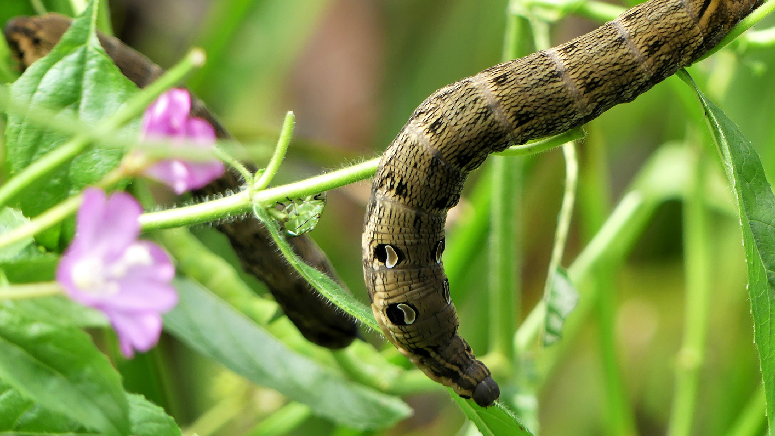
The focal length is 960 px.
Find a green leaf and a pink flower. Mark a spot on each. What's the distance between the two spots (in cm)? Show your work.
Green leaf: at (772, 262), depth ≈ 13.4 cm
Pink flower: at (118, 270), depth ≈ 10.3 cm
Offset in the image plane ≈ 8.2 cm
Depth offset = 13.4 − 10.3 = 3.1 cm
Straight-line distance = √(offset in the image plane² + depth offset²) = √(8.2² + 3.1²) = 8.8 cm
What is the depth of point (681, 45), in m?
0.147
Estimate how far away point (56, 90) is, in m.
0.130
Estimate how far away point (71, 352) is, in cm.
11.0
